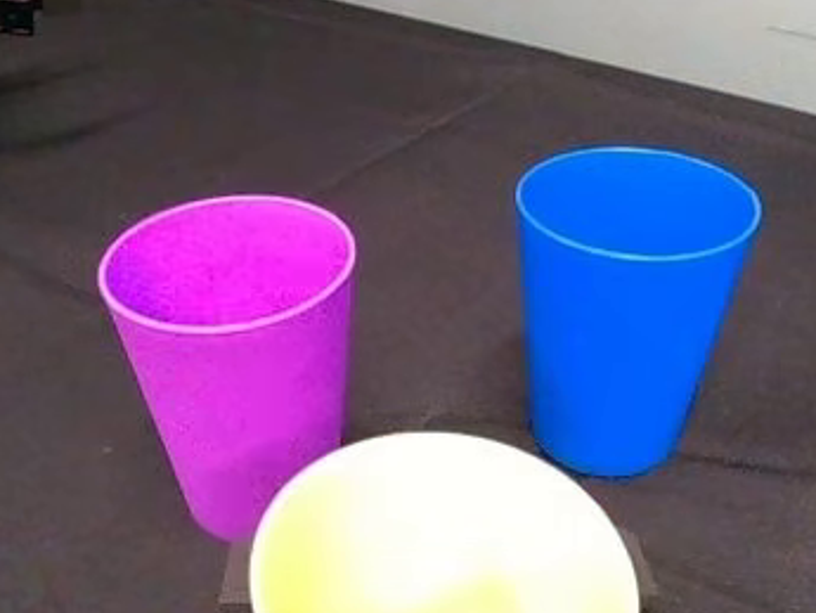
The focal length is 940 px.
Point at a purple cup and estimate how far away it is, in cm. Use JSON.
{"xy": [225, 289], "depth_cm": 26.8}
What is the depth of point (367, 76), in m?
0.55
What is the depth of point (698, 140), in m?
0.46
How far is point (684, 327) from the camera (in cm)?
23.7
